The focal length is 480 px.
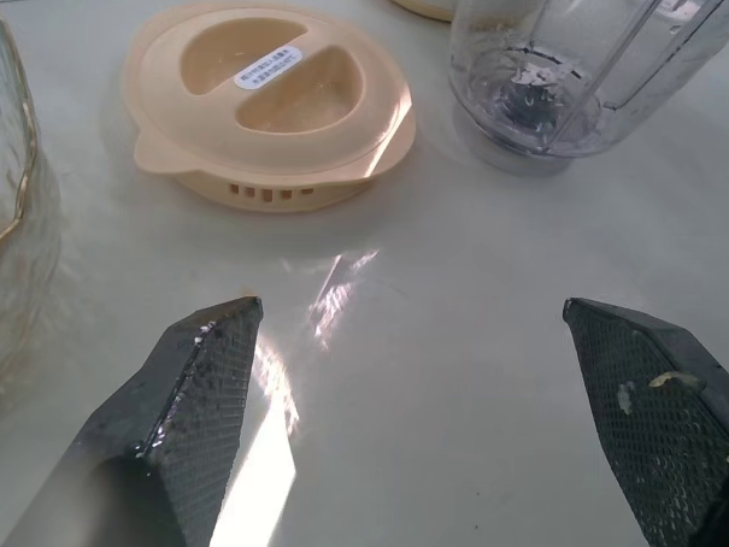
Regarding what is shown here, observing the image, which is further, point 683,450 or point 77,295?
point 77,295

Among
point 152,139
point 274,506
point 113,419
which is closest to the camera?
point 113,419

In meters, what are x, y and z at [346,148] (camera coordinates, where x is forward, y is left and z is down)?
(0.211, 0.008, -0.055)

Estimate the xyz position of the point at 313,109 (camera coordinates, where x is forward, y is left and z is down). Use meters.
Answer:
(0.235, 0.025, -0.081)

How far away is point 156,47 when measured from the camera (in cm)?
22.0

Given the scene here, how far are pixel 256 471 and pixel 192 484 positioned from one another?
0.10 meters

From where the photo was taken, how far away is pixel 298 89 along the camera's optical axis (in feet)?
0.76

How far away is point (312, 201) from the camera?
20.9 cm

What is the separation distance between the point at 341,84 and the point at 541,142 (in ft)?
0.34

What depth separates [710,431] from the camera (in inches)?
2.33

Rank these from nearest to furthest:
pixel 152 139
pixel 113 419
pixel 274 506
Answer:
pixel 113 419, pixel 274 506, pixel 152 139

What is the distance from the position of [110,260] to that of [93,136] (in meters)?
0.07

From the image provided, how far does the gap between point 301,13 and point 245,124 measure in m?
0.08

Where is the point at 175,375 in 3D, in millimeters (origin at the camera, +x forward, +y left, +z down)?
(65, 26, 14)

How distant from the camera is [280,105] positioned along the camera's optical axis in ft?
0.74

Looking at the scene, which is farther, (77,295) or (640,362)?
(77,295)

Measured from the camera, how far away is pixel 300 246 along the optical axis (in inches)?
8.11

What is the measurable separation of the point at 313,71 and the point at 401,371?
0.15 meters

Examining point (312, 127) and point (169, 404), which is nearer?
point (169, 404)

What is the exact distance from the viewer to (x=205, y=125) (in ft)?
0.65

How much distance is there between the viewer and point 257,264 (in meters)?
0.20

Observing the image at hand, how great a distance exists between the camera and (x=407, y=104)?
0.23m

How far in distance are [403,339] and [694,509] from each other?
0.13m
